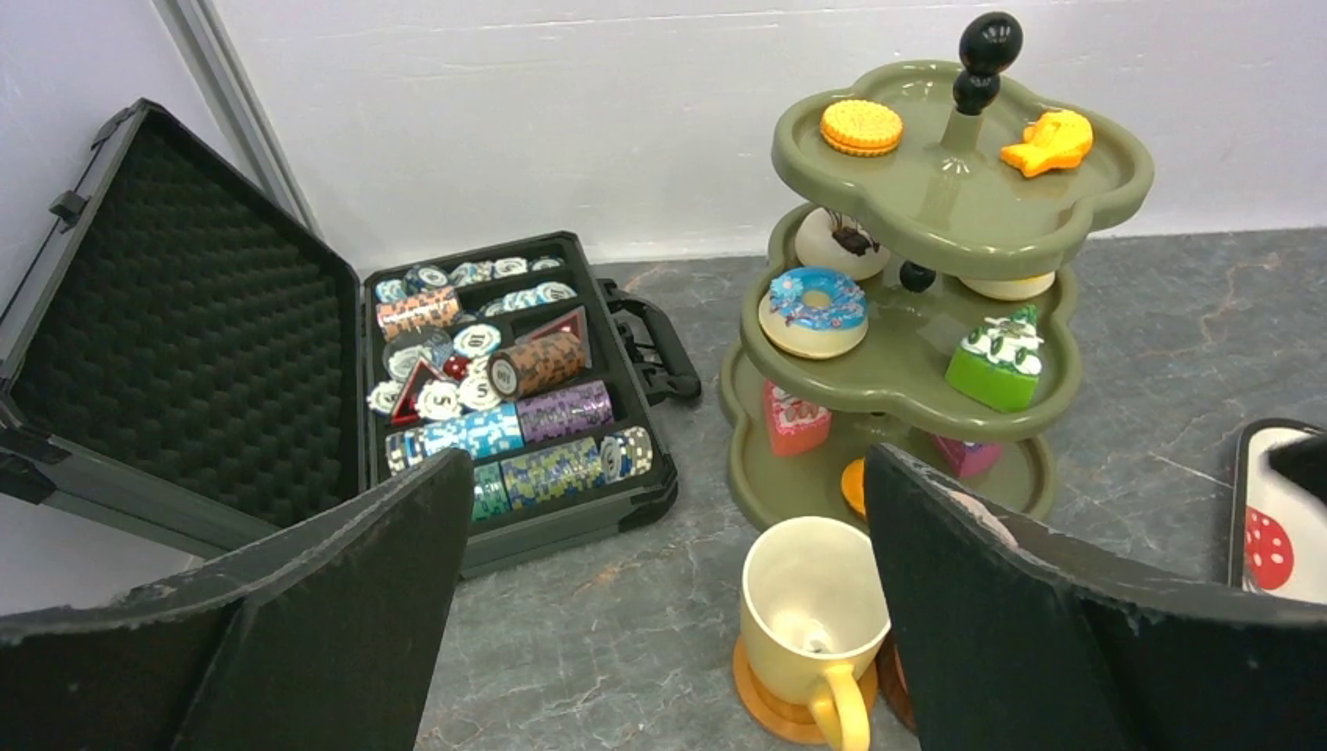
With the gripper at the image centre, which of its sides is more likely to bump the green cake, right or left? right
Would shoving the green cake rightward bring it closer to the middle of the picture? no
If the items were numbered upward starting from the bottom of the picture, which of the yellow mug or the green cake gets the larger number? the green cake
